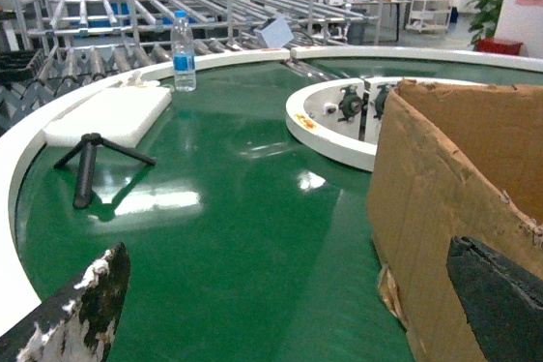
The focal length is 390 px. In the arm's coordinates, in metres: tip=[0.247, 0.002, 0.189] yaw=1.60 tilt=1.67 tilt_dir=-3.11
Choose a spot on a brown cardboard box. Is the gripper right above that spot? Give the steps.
Brown cardboard box: pixel (489, 161)
Going straight down, the gripper lands: below the image
Gap right in the image ≈ 0.262 m
Gap up in the image ≈ 0.334 m
Image right, in the arm's axes = (cos(yaw), sin(yaw)) = (cos(1.60), sin(1.60)) = (-0.029, 1.000)
Image up, in the arm's axes = (-sin(yaw), cos(yaw)) = (-1.000, -0.029)
Move = gap right × image right + gap up × image up = 0.262 × (-0.029, 1.000) + 0.334 × (-1.000, -0.029) = (-0.342, 0.252) m
Goal = tip + move = (0.247, 0.002) + (-0.342, 0.252) = (-0.095, 0.254) m
Distance to move = √((-0.342)² + 0.252²) = 0.425 m
Lined up (within 0.02 m)? 0.425 ≥ 0.02, so no
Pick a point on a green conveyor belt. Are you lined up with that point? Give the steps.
Green conveyor belt: pixel (244, 231)
Going straight down, the gripper lands: below the image
Gap right in the image ≈ -0.026 m
Gap up in the image ≈ 0.361 m
Image right, in the arm's axes = (cos(yaw), sin(yaw)) = (cos(1.60), sin(1.60)) = (-0.029, 1.000)
Image up, in the arm's axes = (-sin(yaw), cos(yaw)) = (-1.000, -0.029)
Move = gap right × image right + gap up × image up = -0.026 × (-0.029, 1.000) + 0.361 × (-1.000, -0.029) = (-0.360, -0.036) m
Goal = tip + move = (0.247, 0.002) + (-0.360, -0.036) = (-0.113, -0.034) m
Distance to move = √((-0.360)² + (-0.036)²) = 0.362 m
Lined up (within 0.02 m)? 0.362 ≥ 0.02, so no
